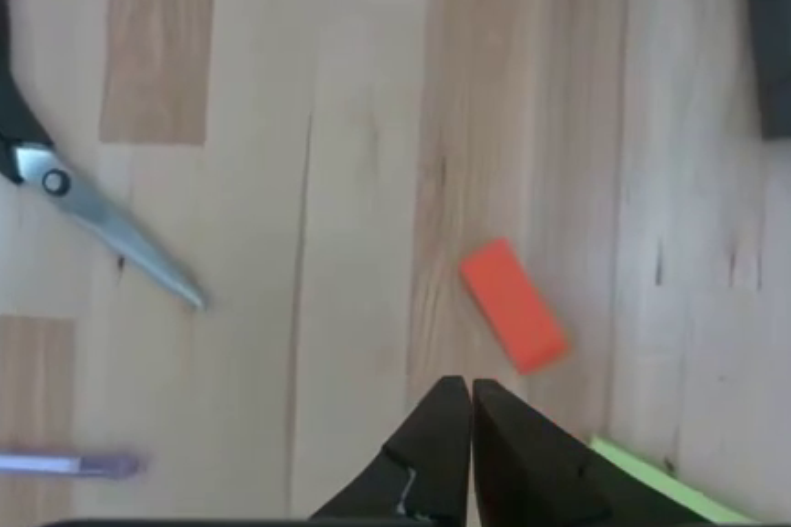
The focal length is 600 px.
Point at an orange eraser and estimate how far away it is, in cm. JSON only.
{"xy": [515, 308], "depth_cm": 22.3}
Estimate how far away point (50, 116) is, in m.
0.249
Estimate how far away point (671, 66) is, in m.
0.224
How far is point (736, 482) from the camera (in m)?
0.223
